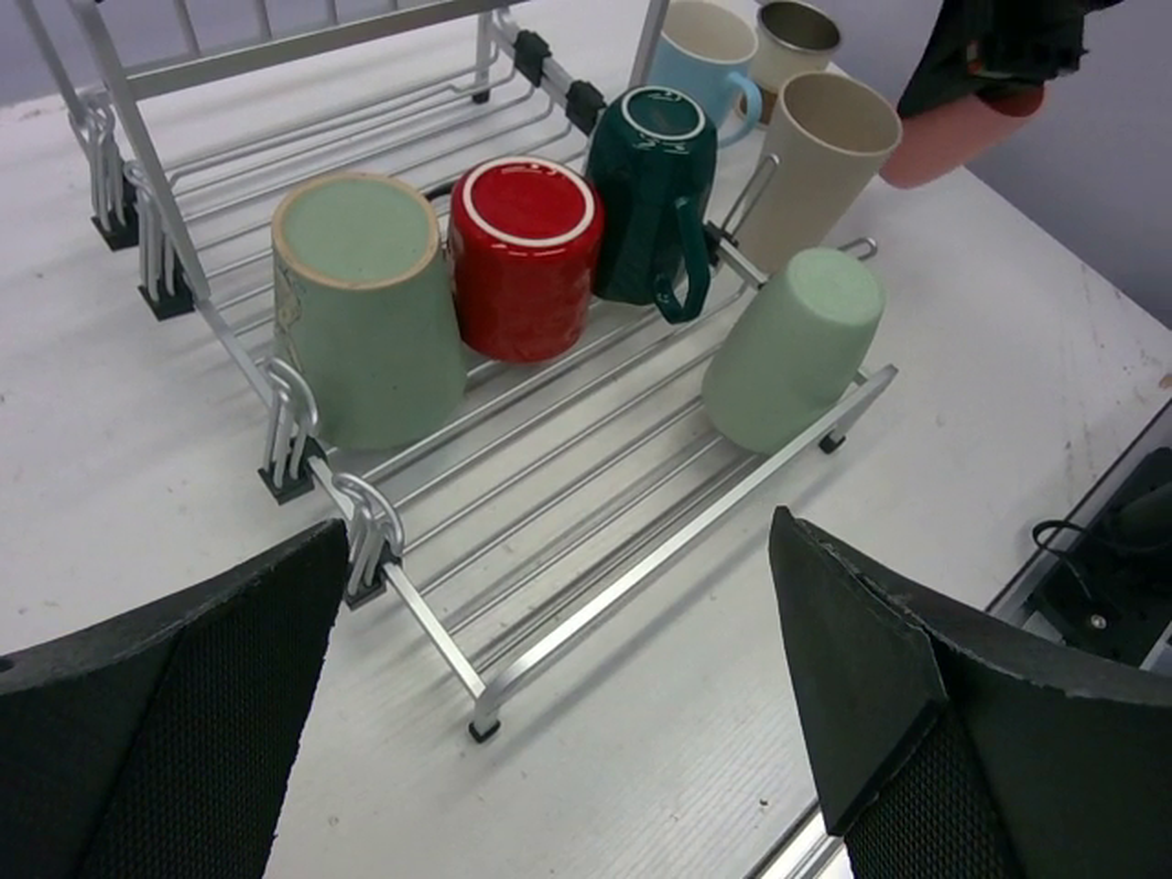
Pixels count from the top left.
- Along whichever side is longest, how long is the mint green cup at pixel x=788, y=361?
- approximately 12.0 cm
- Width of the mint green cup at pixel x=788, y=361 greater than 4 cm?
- yes
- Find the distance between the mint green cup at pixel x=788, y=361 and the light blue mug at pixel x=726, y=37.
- approximately 35.0 cm
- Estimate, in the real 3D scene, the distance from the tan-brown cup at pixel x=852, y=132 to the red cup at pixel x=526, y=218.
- approximately 28.2 cm
